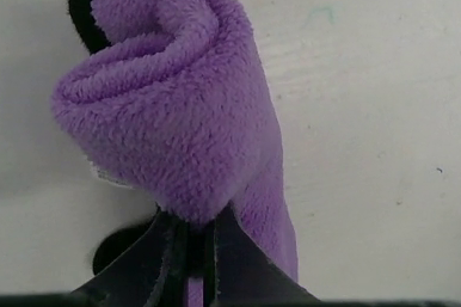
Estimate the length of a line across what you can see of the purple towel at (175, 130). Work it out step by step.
Actual size ≈ 4.6 cm
Opposite edges: (77, 144), (275, 116)
Apparent size = √((275 − 77)² + (144 − 116)²) = 200 px
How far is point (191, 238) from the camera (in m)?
0.100
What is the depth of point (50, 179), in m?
0.187
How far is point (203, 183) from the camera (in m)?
0.102
